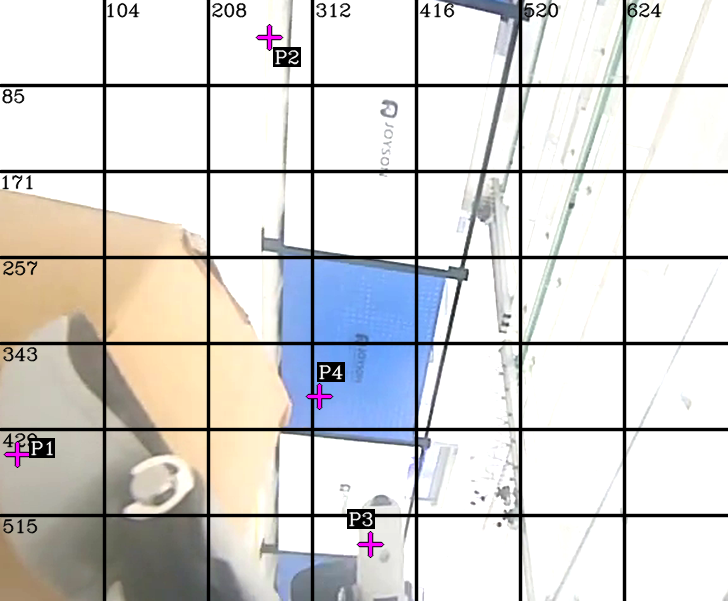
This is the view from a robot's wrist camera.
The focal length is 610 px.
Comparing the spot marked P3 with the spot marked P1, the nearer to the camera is the spot marked P1.
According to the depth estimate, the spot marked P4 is 13.8 ft from the camera.
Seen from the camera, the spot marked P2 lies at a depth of 10.3 ft.
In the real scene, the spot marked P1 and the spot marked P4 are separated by 13.7 ft, point to point.
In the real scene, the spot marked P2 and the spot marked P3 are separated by 10.5 ft, point to point.
